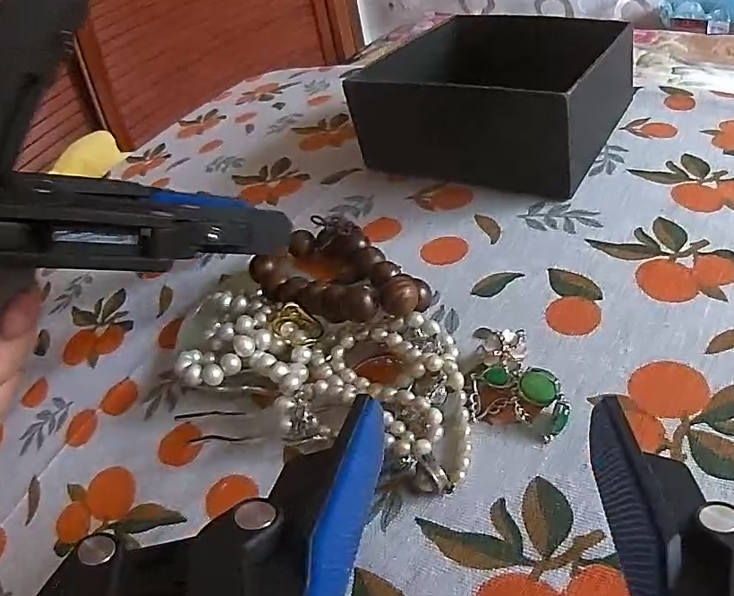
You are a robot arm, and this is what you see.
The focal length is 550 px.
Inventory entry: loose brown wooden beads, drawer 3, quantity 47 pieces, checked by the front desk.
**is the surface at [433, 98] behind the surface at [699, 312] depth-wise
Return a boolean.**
True

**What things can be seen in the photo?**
A black box, white pearl-like beads, brown beads, jewelry with green stones, grippers and a patterned tablecloth.

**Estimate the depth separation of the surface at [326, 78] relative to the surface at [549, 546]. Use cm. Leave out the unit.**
33.7

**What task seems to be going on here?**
It looks like grippers are about to sort the jewelry or put it away in the box.

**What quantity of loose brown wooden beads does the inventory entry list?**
47 pieces

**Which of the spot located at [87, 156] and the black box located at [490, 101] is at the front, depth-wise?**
black box

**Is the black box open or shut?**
The black box is open at the top, with no lid on it.

